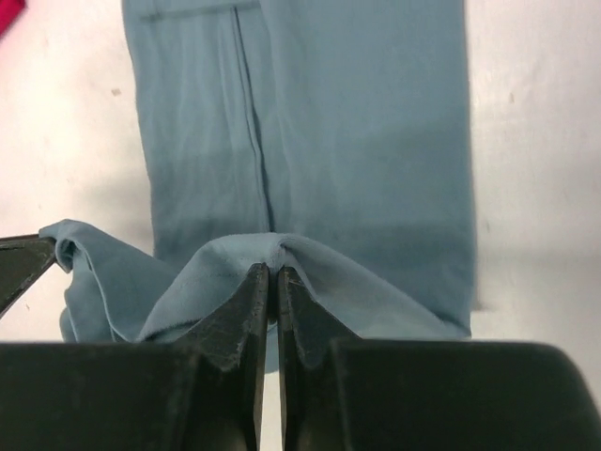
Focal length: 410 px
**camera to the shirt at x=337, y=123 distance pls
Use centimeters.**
26.0

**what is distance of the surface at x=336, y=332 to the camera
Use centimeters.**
8.6

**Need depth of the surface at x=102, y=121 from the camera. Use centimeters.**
37.1

